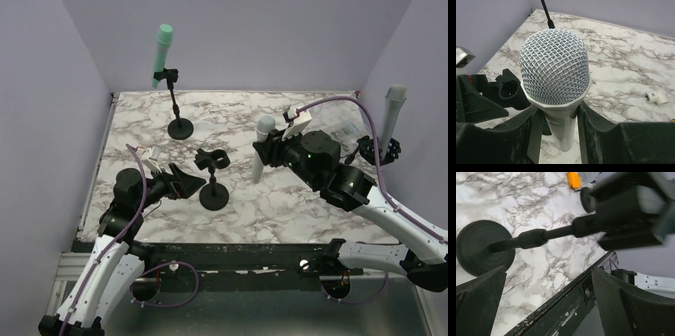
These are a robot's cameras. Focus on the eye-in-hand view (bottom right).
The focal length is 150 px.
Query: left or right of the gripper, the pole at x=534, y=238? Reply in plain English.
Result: Measured against the claw, the pole at x=534, y=238 lies left.
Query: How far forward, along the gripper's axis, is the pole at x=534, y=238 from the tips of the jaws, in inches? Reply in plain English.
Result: In the pointing direction, the distance still to close between the jaws and the pole at x=534, y=238 is 1.9 in.
